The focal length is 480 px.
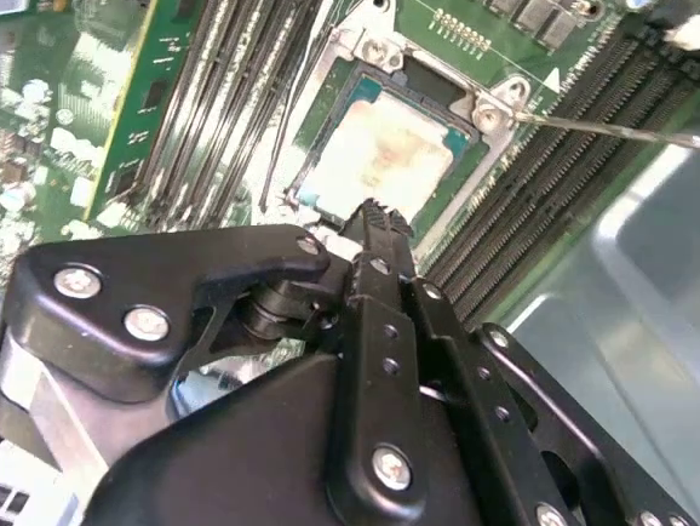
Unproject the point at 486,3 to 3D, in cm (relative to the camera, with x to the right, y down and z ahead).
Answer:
(4.4, -8.4, 15.4)

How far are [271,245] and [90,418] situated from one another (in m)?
0.053

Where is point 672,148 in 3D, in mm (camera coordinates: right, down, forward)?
(122, -43, 182)

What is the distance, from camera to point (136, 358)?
0.063 metres

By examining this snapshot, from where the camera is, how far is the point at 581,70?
0.543 feet

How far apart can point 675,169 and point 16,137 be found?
0.247 m

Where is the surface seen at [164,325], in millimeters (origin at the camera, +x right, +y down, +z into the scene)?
(-27, 9, 70)

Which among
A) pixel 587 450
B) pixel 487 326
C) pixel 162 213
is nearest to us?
pixel 587 450

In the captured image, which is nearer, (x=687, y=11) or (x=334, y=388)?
(x=334, y=388)

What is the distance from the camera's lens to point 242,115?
17.1 cm

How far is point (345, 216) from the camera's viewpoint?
0.618 feet

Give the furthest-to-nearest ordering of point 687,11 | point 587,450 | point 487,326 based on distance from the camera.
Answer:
point 687,11, point 487,326, point 587,450

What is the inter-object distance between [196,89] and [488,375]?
13.5 cm

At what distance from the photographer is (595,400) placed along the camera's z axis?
0.547ft

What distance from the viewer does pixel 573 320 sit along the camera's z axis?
0.191m

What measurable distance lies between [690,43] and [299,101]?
124 mm

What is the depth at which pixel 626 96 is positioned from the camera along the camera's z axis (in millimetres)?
169

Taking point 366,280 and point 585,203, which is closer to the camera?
point 366,280

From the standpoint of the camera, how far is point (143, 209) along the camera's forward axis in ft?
0.602

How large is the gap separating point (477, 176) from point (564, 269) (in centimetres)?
5.9

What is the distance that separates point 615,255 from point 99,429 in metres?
0.186

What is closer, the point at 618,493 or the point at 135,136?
the point at 618,493

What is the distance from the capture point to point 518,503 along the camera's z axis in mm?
66
